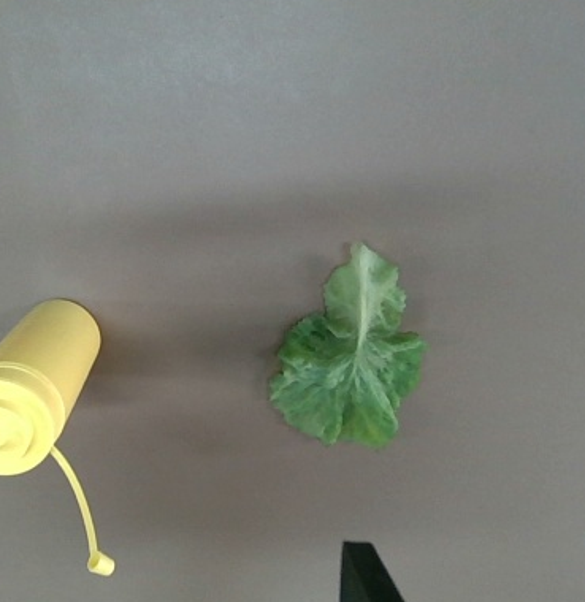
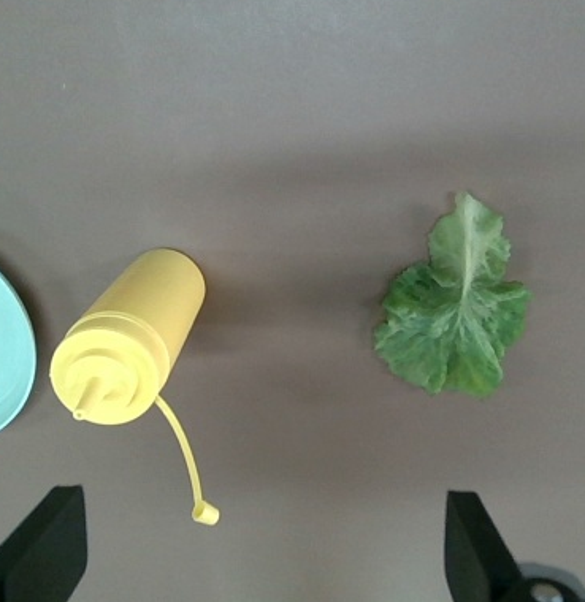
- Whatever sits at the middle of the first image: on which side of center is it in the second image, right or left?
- Right
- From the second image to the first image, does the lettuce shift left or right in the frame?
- Left
